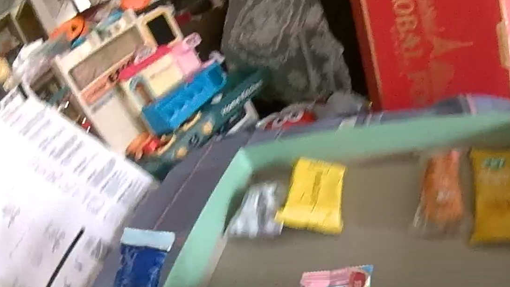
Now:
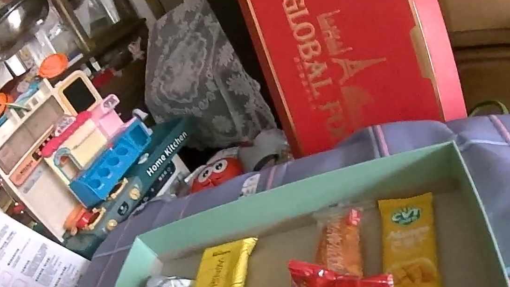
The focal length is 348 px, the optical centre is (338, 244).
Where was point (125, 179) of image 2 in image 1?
[197, 115]
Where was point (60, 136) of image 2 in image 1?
[139, 64]
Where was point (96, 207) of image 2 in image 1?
[166, 135]
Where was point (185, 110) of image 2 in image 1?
[261, 62]
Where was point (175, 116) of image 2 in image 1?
[250, 66]
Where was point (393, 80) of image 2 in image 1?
[475, 64]
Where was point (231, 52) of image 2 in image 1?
[320, 15]
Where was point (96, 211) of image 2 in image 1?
[164, 139]
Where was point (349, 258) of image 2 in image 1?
[451, 184]
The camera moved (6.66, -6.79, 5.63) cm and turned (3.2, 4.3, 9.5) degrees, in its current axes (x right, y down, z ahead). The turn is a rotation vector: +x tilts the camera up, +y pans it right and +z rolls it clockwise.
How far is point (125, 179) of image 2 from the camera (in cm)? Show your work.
Same point in image 1: (197, 115)
Lens distortion: too large to triangulate
Depth by eye ≈ 80.8 cm
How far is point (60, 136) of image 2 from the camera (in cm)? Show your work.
Same point in image 1: (139, 64)
Lens distortion: too large to triangulate
Depth by eye ≈ 68.9 cm
